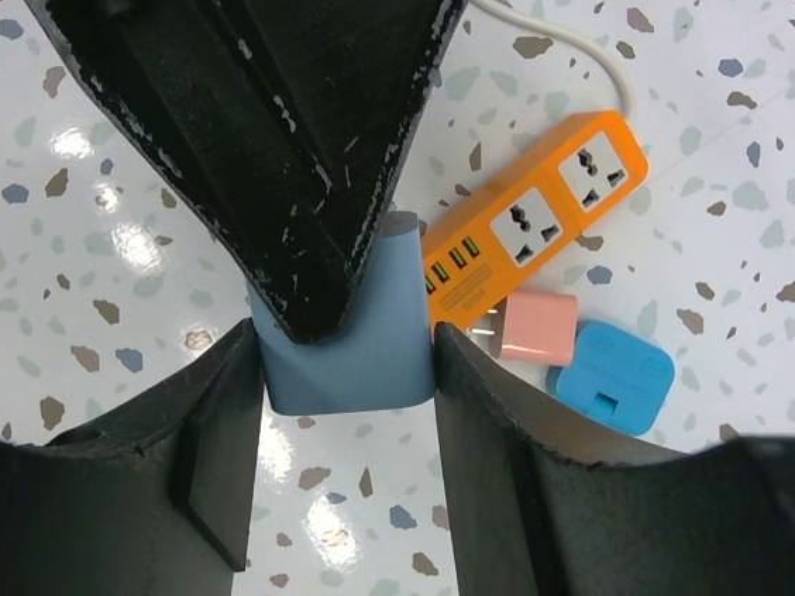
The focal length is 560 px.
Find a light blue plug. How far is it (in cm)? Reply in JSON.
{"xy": [618, 378], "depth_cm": 32.6}
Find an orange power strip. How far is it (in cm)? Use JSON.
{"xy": [492, 243], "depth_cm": 30.5}
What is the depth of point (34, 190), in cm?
33.1
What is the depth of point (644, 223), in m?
0.344
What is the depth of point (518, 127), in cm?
34.2
